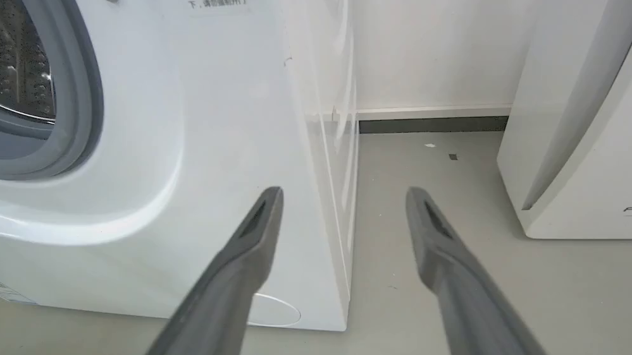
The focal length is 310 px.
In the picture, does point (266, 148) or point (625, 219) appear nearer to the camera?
point (266, 148)

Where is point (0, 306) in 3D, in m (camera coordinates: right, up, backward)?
(-0.596, -0.243, -0.596)

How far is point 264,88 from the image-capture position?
0.605 ft

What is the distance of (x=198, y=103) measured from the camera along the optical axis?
0.198m

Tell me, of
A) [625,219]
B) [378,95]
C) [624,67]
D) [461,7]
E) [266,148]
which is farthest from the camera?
[378,95]

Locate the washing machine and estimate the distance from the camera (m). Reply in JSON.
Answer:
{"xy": [219, 144], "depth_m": 0.219}

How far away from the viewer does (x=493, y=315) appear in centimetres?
6.4

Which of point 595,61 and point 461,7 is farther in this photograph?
point 461,7

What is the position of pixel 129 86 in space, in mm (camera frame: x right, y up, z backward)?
(-129, 63, -224)

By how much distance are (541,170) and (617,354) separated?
0.270 meters

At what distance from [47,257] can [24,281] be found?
0.460 ft

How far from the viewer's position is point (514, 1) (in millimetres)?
551

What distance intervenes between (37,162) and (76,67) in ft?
0.451

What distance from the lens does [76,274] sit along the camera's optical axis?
0.416 m

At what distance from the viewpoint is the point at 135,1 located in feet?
0.591

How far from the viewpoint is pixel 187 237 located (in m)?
0.309

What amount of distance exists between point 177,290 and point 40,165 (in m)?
0.207

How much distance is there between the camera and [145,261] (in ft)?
1.179
